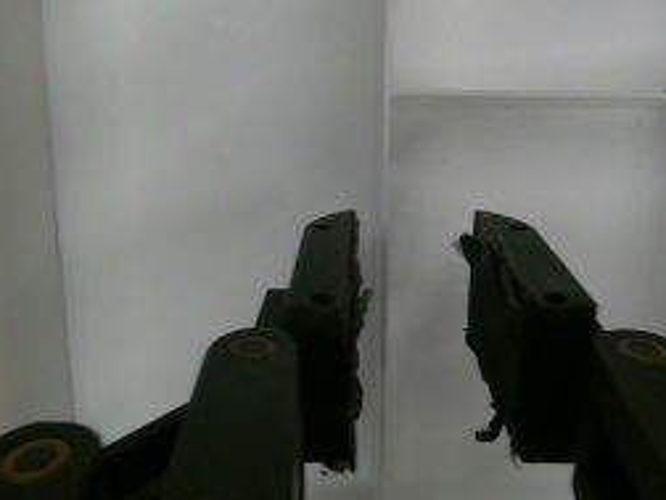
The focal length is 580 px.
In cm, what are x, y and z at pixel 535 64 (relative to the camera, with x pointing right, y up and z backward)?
(4.4, 4.0, -12.1)

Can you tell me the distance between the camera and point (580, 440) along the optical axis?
7.4 centimetres

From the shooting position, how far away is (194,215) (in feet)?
0.438

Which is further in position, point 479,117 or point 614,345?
point 479,117

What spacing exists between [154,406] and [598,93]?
0.408 ft

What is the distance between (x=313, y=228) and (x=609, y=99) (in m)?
0.070

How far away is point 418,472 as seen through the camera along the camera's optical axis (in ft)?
0.467

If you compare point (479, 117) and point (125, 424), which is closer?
point (479, 117)

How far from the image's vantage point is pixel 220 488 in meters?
0.052

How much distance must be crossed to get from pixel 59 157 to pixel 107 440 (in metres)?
0.070

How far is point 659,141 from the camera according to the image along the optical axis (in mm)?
123

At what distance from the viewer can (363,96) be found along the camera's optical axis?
12.5 cm

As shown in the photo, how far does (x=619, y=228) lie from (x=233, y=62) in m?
0.094

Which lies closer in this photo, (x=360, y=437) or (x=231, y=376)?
(x=231, y=376)

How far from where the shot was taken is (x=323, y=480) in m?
0.144

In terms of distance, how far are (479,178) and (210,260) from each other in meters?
0.065

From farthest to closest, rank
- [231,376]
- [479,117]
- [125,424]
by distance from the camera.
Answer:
1. [125,424]
2. [479,117]
3. [231,376]

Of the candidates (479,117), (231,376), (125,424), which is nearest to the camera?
(231,376)

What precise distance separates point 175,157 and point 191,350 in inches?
1.81

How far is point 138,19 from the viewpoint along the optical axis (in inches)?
4.94

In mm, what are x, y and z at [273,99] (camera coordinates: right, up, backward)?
(-13, 33, -127)

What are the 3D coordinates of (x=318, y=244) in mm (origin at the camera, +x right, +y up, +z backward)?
(-2, 1, -90)

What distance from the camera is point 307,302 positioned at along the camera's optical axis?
75 millimetres
